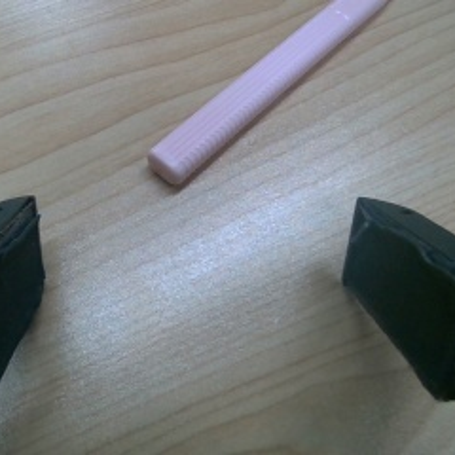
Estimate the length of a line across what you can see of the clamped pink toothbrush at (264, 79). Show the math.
Real span ≈ 1.2 cm
Edges: (253, 67), (278, 95)
Span in the image = √((278 - 253)² + (95 - 67)²) = 38 px
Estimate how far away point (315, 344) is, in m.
0.100
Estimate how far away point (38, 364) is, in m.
0.096
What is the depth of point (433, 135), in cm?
12.7
